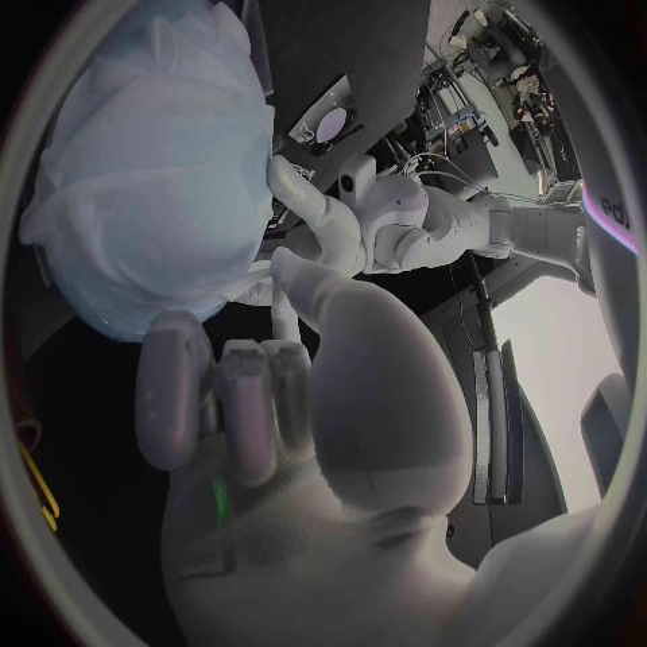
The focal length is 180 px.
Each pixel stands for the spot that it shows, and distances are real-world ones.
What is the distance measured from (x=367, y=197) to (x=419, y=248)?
82 mm

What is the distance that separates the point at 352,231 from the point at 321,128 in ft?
0.850

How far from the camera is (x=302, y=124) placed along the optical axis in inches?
9.71

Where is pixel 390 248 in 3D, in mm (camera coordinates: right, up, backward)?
(92, 76, -217)

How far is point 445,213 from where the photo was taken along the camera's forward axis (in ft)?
0.661

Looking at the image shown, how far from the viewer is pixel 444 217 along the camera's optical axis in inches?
7.95

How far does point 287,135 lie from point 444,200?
27.4cm

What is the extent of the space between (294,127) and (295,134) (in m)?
0.017

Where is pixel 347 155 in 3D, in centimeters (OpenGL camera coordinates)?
(8.6, 40.5, -45.9)

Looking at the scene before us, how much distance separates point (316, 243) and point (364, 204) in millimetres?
68

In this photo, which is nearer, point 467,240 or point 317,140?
point 467,240

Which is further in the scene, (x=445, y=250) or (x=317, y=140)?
(x=317, y=140)

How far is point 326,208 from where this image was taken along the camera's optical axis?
0.152 meters

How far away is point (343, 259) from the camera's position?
0.196 metres

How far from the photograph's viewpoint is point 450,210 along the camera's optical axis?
20.2cm

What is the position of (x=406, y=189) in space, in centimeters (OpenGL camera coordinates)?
(10.5, 12.8, -18.1)

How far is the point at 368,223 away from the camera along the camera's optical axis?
7.58 inches

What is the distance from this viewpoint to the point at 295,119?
23.0 cm

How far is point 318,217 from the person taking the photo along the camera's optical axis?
152mm
